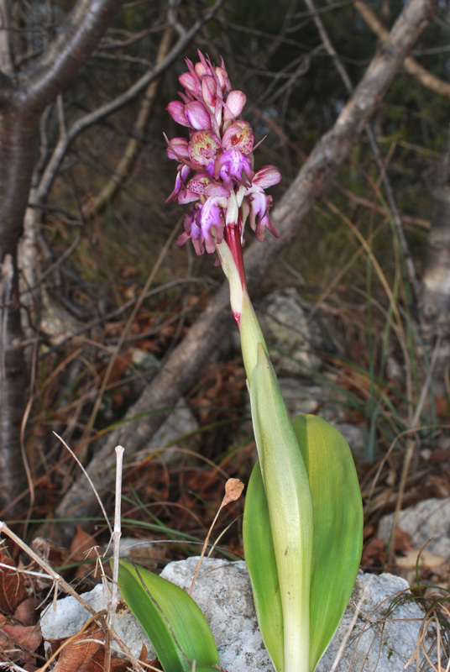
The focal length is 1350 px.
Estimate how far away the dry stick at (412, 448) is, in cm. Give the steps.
Edges: (437, 336), (387, 562)
Physical size ≈ 19.6 cm
Size in the image = √((437 - 387)² + (562 - 336)²) = 231 px
Depth = focal length · physical size / size in the image = 1350 · 19.6 / 231 = 114.5 cm
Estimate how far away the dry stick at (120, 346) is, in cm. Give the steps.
Edges: (180, 217), (79, 456)
Physical size ≈ 23.0 cm
Size in the image = √((180 - 79)² + (456 - 217)²) = 259 px
Depth = focal length · physical size / size in the image = 1350 · 23.0 / 259 = 119.9 cm
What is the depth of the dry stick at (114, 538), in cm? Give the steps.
Edges: (120, 445), (111, 628)
Physical size ≈ 10.1 cm
Size in the image = √((120 - 111)² + (628 - 445)²) = 183 px
Depth = focal length · physical size / size in the image = 1350 · 10.1 / 183 = 74.5 cm
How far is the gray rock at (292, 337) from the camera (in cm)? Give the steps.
Edges: (272, 292), (315, 372)
Physical size ≈ 11.5 cm
Size in the image = √((315 - 272)² + (372 - 292)²) = 91 px
Depth = focal length · physical size / size in the image = 1350 · 11.5 / 91 = 170.6 cm
